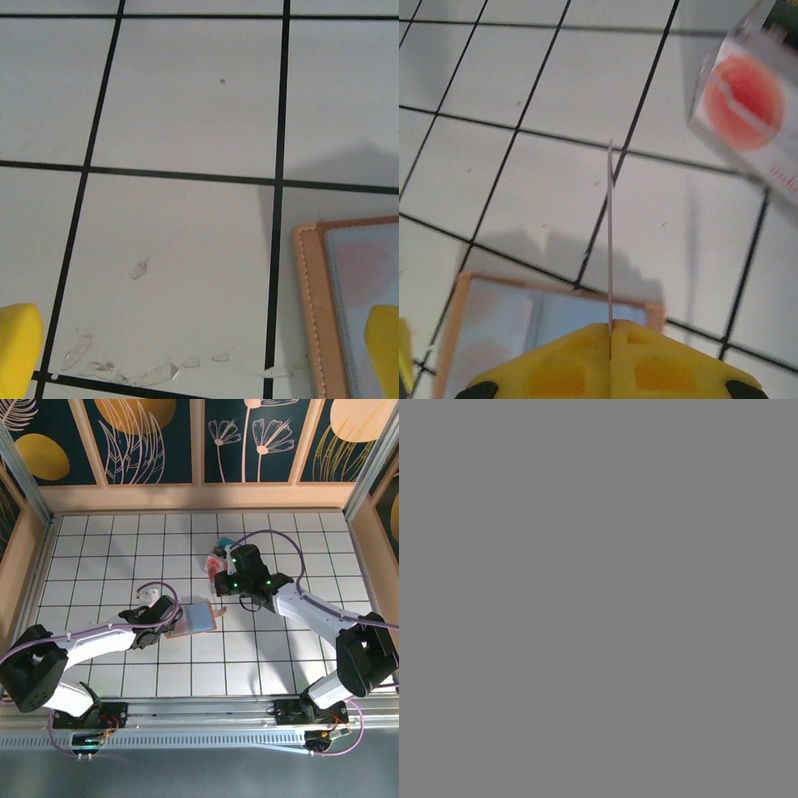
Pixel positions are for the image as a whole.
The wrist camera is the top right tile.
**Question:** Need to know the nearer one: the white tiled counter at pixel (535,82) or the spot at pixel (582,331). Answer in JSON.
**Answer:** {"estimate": "spot at pixel (582,331)"}

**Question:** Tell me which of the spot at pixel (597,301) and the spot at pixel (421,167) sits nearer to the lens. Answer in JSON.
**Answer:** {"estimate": "spot at pixel (597,301)"}

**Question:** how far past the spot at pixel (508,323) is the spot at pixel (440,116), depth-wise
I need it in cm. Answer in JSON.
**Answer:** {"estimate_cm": 8.9}

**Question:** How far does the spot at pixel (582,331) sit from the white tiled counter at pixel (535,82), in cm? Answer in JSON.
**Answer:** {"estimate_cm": 27.3}

